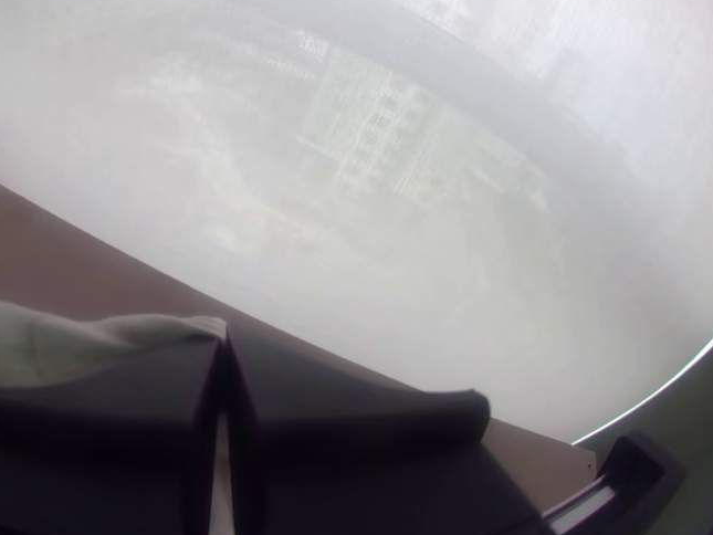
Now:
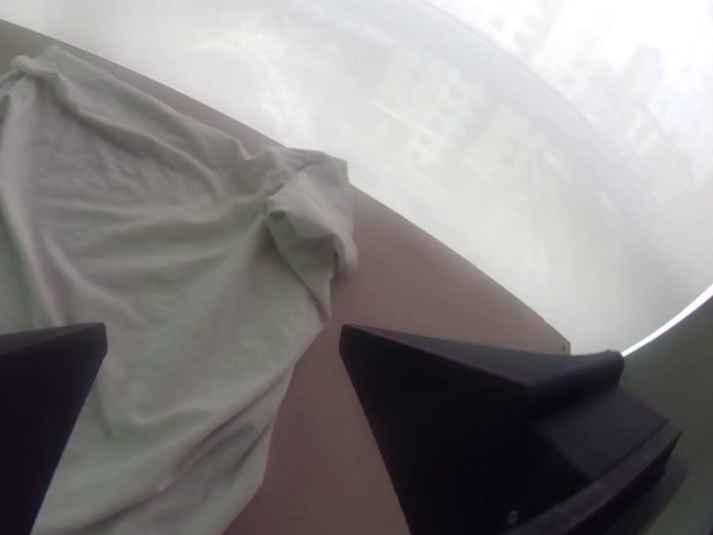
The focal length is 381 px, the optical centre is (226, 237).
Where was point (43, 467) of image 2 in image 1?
on the gripper
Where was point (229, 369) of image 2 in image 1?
out of view
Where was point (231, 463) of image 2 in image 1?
out of view
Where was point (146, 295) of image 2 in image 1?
out of view
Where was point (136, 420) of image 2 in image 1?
out of view
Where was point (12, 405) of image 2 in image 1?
on the gripper
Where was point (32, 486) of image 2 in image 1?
on the gripper
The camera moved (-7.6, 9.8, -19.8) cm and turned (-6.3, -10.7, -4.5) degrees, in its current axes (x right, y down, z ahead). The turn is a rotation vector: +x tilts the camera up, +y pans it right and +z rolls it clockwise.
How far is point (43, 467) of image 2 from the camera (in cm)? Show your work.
Same point in image 1: it moves with the camera, so can't triangulate
Depth ~ 6.9 cm
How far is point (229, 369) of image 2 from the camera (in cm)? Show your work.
Same point in image 1: out of view, so can't triangulate
Depth ~ 28.9 cm
